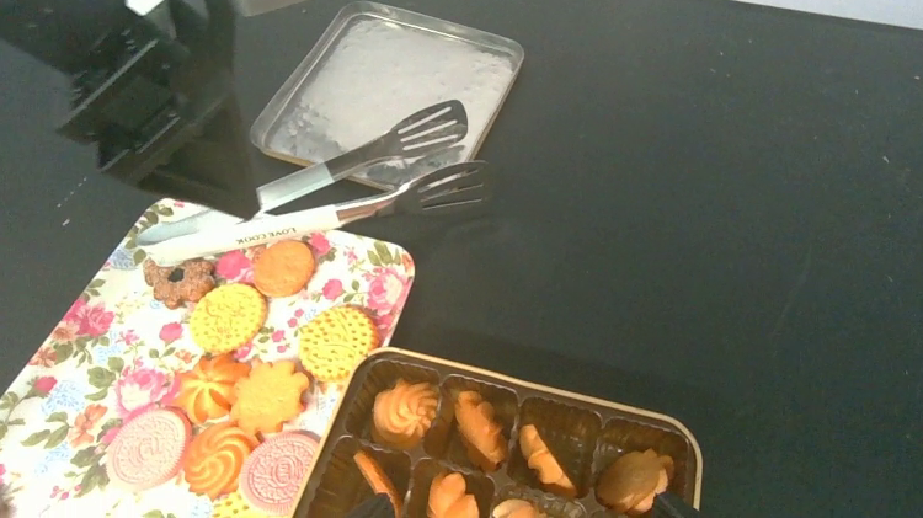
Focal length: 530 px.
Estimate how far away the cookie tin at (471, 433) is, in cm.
26.2
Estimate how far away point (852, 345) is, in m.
0.335
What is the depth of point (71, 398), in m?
0.326
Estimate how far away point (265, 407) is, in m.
0.306
